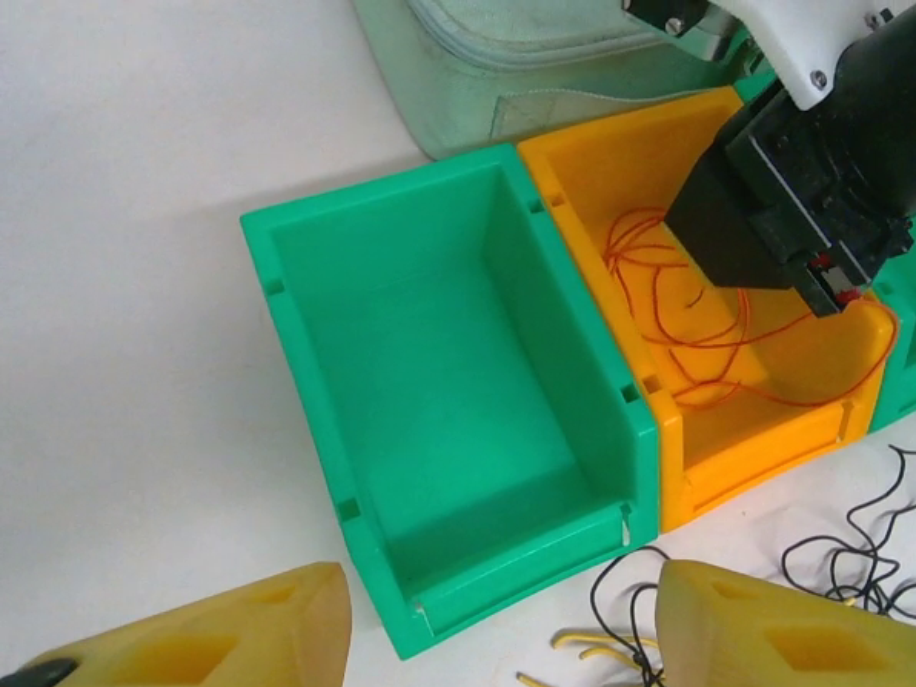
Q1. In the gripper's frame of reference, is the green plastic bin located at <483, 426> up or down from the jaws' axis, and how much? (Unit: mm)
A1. 83 millimetres down

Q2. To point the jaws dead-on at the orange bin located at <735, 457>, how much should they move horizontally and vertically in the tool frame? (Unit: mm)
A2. 104 millimetres to the right, 78 millimetres down

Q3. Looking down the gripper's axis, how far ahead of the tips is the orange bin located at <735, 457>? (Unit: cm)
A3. about 15.3 centimetres

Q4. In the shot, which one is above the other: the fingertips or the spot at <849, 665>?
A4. the fingertips

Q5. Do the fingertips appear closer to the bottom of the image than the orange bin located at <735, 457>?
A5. yes

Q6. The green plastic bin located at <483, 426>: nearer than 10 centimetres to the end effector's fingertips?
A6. no

